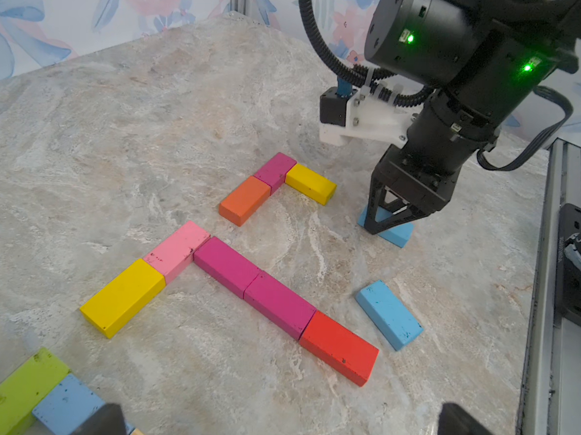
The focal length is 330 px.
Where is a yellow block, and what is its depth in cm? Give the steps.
Location: (114, 304)
Edge pixels: (110, 282), (138, 311)
Size in the image = √((138 - 110)² + (311 - 282)²) = 40 px
Physical size ≈ 3.3 cm
Distance from the camera = focal length × physical size / size in the image = 330 × 3.3 / 40 = 27.2 cm
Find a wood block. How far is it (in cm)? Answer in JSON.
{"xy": [0, 418], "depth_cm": 20.7}
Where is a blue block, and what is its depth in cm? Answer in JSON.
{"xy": [385, 308], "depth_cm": 30.0}
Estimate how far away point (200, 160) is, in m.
0.413
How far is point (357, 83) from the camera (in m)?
0.300
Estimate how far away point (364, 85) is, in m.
0.300
